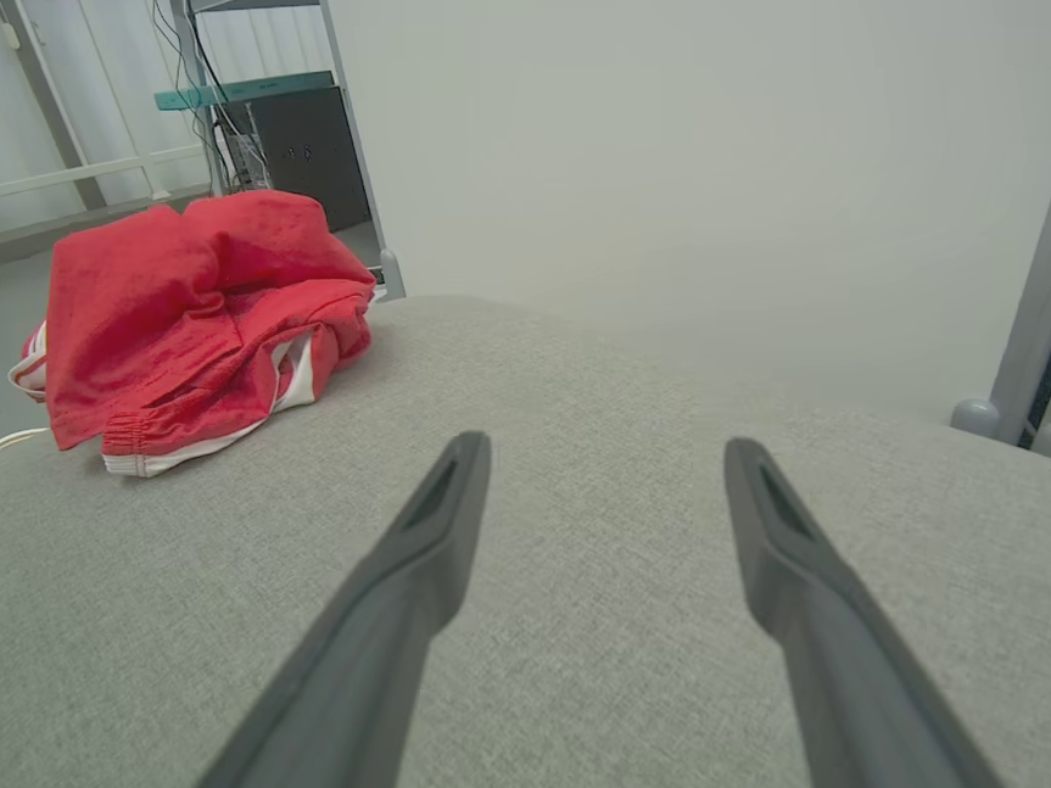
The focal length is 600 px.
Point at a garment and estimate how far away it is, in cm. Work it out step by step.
Position in the image: (201, 330)
Edge pixels: (147, 212), (235, 439)
Apparent size = √((235 − 147)² + (439 − 212)²) = 243 px
Physical size ≈ 14.1 cm
Depth = focal length × physical size ÷ apparent size = 600 × 14.1 ÷ 243 = 34.8 cm
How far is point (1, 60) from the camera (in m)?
2.137
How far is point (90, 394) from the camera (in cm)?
31.0
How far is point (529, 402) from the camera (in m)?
0.361
